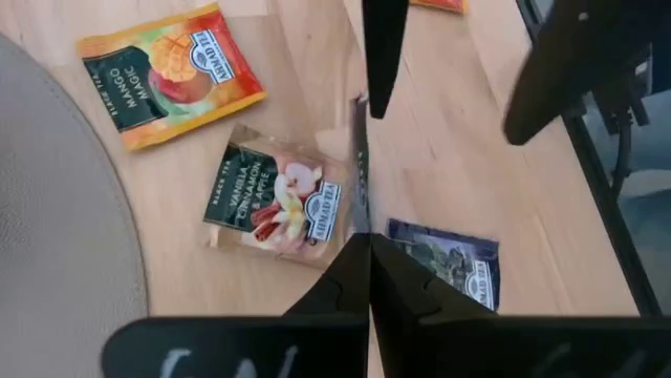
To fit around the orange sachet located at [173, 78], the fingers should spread 7.4 centimeters.
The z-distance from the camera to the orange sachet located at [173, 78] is 17.8 centimeters.
